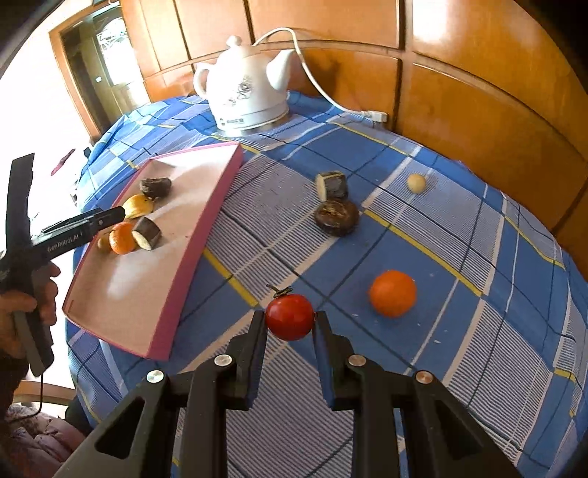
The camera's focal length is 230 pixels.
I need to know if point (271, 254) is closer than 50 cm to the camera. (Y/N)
Y.

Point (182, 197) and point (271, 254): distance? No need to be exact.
approx 17 cm

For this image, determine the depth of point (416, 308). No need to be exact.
The camera is 18 cm from point (416, 308).

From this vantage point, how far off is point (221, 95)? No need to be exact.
30 cm, roughly.

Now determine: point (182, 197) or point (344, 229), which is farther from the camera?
Point (182, 197), by depth.

